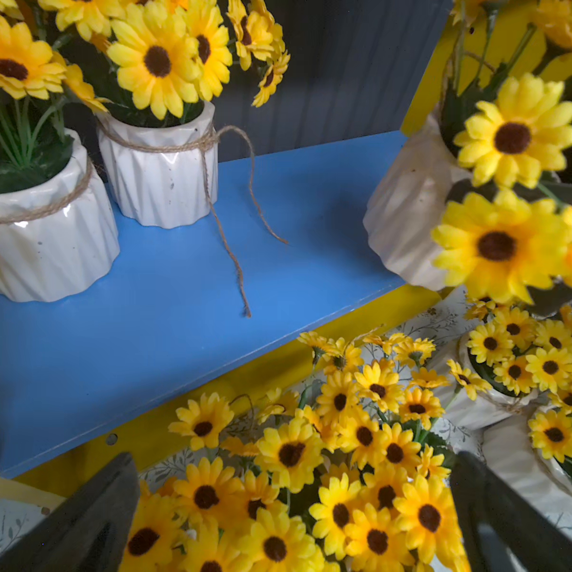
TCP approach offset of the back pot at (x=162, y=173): 19 centimetres
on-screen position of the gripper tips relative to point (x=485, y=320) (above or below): below
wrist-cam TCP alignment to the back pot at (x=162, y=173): left: 10 centimetres, up: 5 centimetres
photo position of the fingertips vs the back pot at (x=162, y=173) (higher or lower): lower
